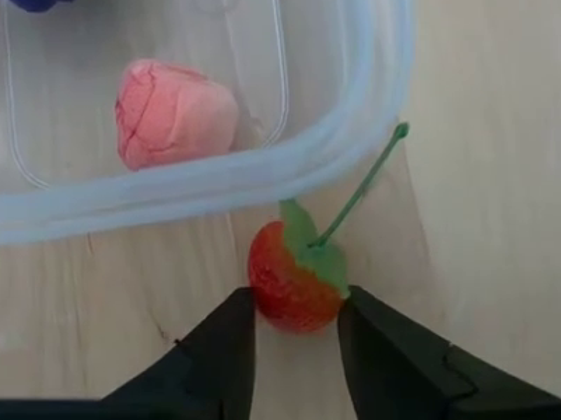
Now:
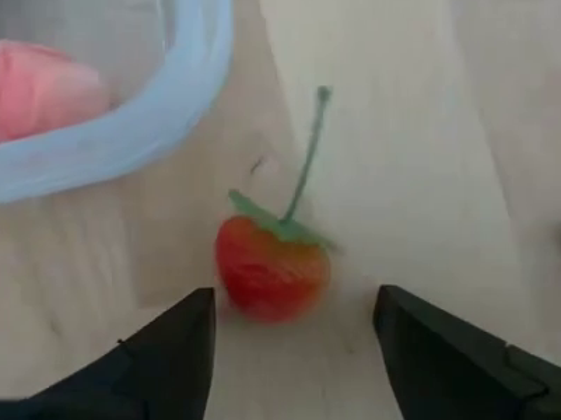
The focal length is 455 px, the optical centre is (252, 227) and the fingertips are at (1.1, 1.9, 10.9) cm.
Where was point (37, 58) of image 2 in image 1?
[178, 76]
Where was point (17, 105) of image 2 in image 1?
[159, 121]
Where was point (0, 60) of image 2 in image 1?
[145, 77]
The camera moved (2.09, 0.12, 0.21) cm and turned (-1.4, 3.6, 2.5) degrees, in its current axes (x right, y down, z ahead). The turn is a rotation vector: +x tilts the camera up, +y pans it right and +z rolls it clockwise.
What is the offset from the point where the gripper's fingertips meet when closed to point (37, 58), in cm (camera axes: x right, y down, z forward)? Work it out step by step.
In image 1: (178, 76)
Lens distortion: small
Without the rotation = (178, 76) rotated by (1.4, -3.6, -2.5) degrees = (141, 66)
Shift in x = 141 − 37 = 104 px
Pixels from centre = 141 − 252 = -111 px
Depth = (focal length × move right − pixels from centre × move ahead) ÷ shift = (455 × 2.09 − (-111) × 0.21) ÷ 104 = (950.95 − (-23.31)) ÷ 104 = 974.26 ÷ 104 = 9.4 cm
Right of the camera = (x − centre x) × depth ÷ focal length = (37 − 252) × 9.4 ÷ 455 = -4.4 cm
Down from the camera = (y − centre y) × depth ÷ focal length = (58 − 227) × 9.4 ÷ 455 = -3.5 cm
Offset = (right, down, depth) − fingertips = (-4.4, -3.5, 9.4) − (1.1, 1.9, 10.9) = (-5.5, -5.4, -1.5) cm
If I closed now, would that point be between the fingertips? no
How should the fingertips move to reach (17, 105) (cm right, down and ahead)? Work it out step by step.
In image 1: (159, 121)
Lens distortion: small
Without the rotation = (159, 121) rotated by (1.4, -3.6, -2.5) degrees = (123, 112)
Shift in x = 123 − 17 = 106 px
Pixels from centre = 123 − 252 = -129 px
Depth = (focal length × move right − pixels from centre × move ahead) ÷ shift = (455 × 2.09 − (-129) × 0.21) ÷ 106 = (950.95 − (-27.09)) ÷ 106 = 978.04 ÷ 106 = 9.2 cm
Right of the camera = (x − centre x) × depth ÷ focal length = (17 − 252) × 9.2 ÷ 455 = -4.8 cm
Down from the camera = (y − centre y) × depth ÷ focal length = (105 − 227) × 9.2 ÷ 455 = -2.5 cm
Offset = (right, down, depth) − fingertips = (-4.8, -2.5, 9.2) − (1.1, 1.9, 10.9) = (-5.9, -4.4, -1.7) cm
If I closed now, would that point be between the fingertips? no
